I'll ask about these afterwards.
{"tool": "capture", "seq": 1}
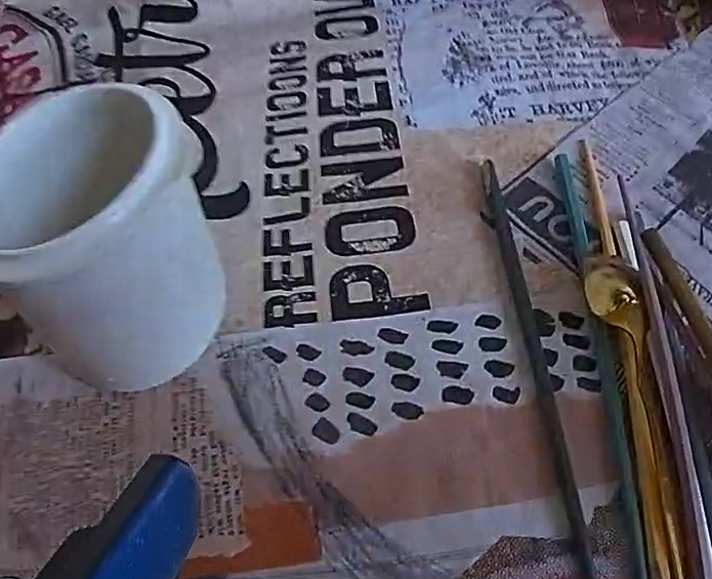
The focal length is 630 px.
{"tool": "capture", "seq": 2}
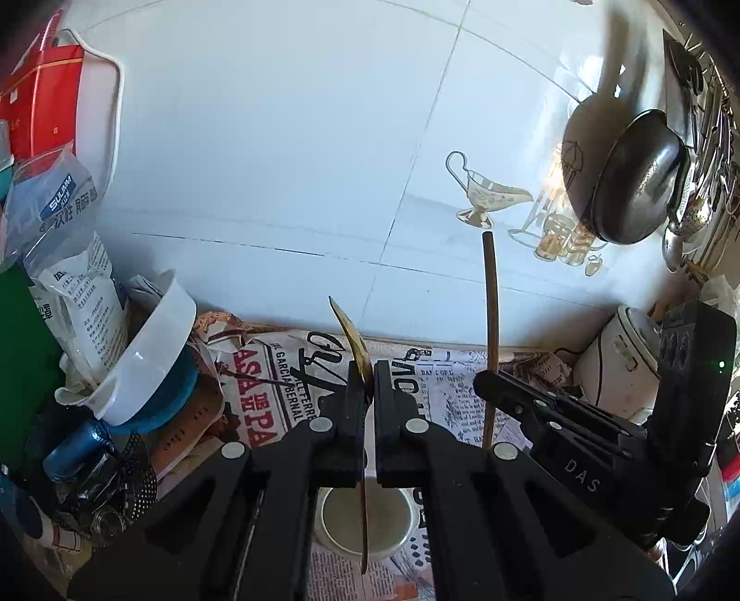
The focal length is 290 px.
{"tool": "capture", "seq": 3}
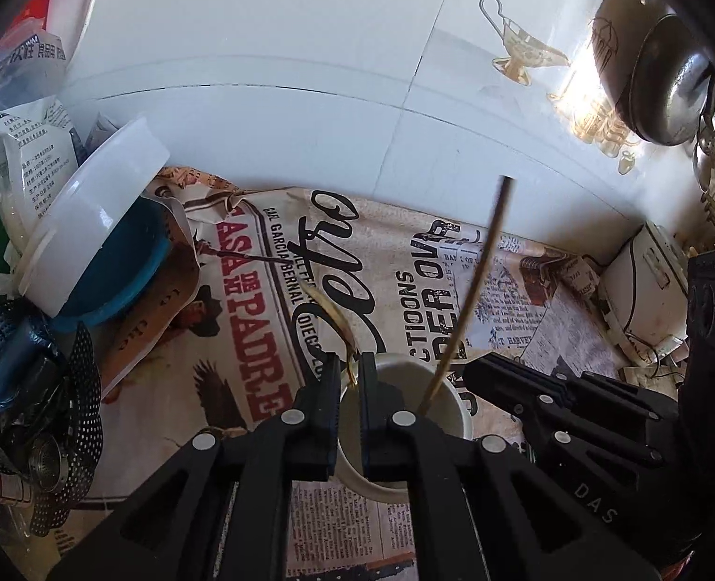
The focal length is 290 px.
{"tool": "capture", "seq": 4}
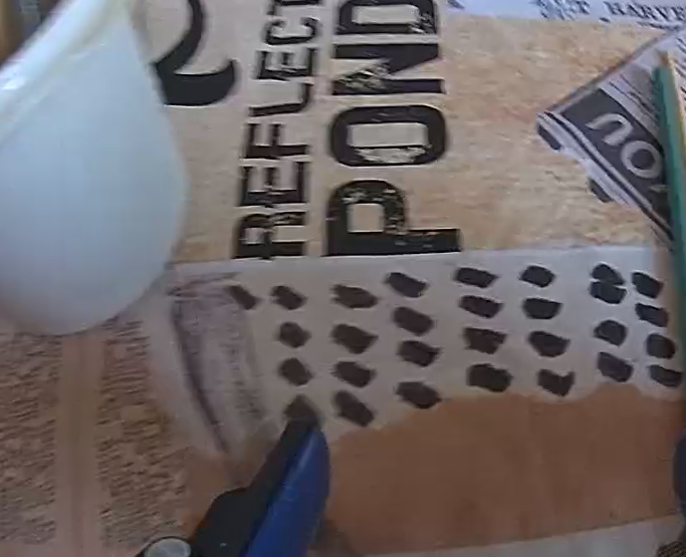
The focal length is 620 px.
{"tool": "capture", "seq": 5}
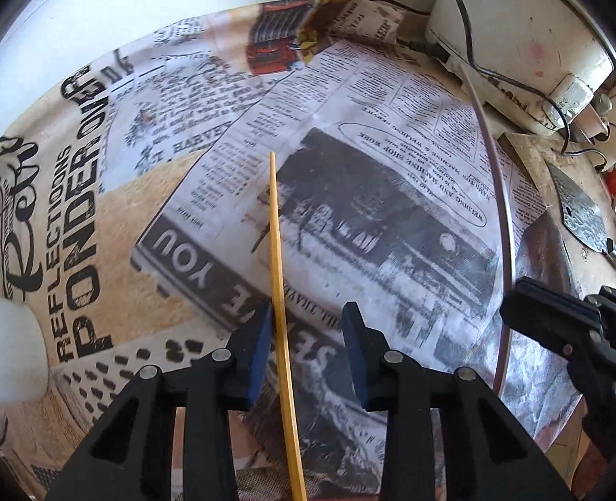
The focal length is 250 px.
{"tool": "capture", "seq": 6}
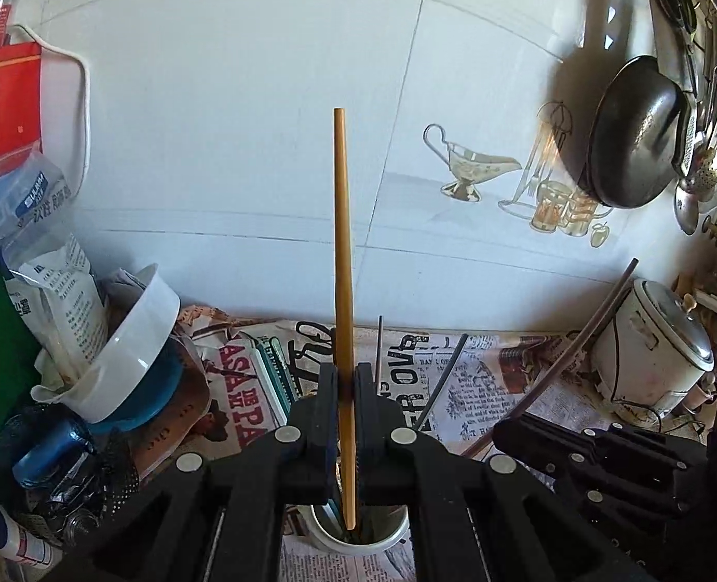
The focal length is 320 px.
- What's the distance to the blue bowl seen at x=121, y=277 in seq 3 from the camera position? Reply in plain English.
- From the lens, the blue bowl seen at x=121, y=277 in seq 3 is about 188 mm away.
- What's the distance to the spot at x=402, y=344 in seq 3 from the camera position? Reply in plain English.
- The spot at x=402, y=344 in seq 3 has a depth from the camera of 293 mm.
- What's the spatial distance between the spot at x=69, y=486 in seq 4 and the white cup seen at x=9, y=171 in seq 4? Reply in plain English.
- Taking depth into account, the spot at x=69, y=486 in seq 4 and the white cup seen at x=9, y=171 in seq 4 are 93 mm apart.
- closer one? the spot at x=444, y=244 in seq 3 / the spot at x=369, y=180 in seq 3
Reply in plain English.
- When the spot at x=444, y=244 in seq 3 and the spot at x=369, y=180 in seq 3 are compared by distance to the camera, the closer is the spot at x=369, y=180 in seq 3.
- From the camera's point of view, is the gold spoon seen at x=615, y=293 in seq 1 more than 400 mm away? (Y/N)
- N.
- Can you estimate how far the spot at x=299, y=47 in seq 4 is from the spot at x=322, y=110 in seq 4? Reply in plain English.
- The spot at x=322, y=110 in seq 4 and the spot at x=299, y=47 in seq 4 sit about 36 mm from each other.
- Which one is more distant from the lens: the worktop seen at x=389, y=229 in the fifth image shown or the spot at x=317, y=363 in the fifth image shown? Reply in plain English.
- Of the two, the worktop seen at x=389, y=229 in the fifth image shown and the spot at x=317, y=363 in the fifth image shown, the farther is the worktop seen at x=389, y=229 in the fifth image shown.
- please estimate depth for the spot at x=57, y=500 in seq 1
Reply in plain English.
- The spot at x=57, y=500 in seq 1 appears at a camera distance of 228 mm.
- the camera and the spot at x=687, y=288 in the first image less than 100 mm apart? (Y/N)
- N.
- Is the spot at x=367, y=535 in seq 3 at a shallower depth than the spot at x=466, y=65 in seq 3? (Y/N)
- Y.
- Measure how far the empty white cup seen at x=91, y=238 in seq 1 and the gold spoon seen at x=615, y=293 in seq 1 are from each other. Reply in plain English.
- Measured in 3D, the distance from the empty white cup seen at x=91, y=238 in seq 1 to the gold spoon seen at x=615, y=293 in seq 1 is 202 mm.
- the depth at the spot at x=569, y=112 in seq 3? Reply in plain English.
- The spot at x=569, y=112 in seq 3 is at a depth of 234 mm.
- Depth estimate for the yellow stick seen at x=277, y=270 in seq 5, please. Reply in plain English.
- The range from the camera to the yellow stick seen at x=277, y=270 in seq 5 is 130 mm.
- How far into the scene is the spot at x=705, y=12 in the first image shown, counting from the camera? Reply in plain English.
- Seen from the camera, the spot at x=705, y=12 in the first image shown lies at a depth of 393 mm.
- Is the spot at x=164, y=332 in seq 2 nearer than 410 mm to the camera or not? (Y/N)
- Y.
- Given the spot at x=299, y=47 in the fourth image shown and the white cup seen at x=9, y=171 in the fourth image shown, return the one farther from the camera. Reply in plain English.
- Comparing the white cup seen at x=9, y=171 in the fourth image shown and the spot at x=299, y=47 in the fourth image shown, the more distant object is the spot at x=299, y=47 in the fourth image shown.
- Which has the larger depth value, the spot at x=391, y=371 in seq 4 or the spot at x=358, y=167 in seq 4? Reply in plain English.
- Comparing the spot at x=391, y=371 in seq 4 with the spot at x=358, y=167 in seq 4, the object at greater depth is the spot at x=358, y=167 in seq 4.
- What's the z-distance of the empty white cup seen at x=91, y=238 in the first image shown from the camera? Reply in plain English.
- From the lens, the empty white cup seen at x=91, y=238 in the first image shown is about 179 mm away.
